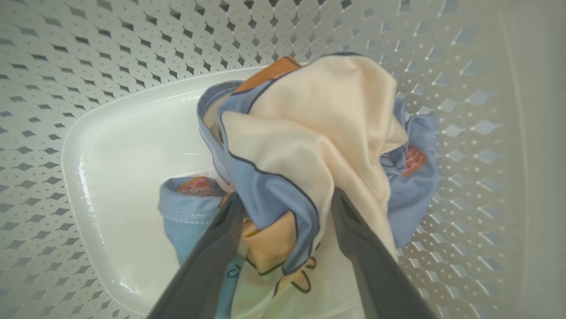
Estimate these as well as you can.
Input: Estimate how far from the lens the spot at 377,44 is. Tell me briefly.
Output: Close to 16.7 cm.
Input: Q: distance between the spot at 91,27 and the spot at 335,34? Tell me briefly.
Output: About 15.2 cm.
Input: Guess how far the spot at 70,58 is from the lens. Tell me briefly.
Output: Depth: 11.8 cm.
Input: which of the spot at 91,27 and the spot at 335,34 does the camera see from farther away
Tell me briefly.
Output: The spot at 335,34 is the more distant one.
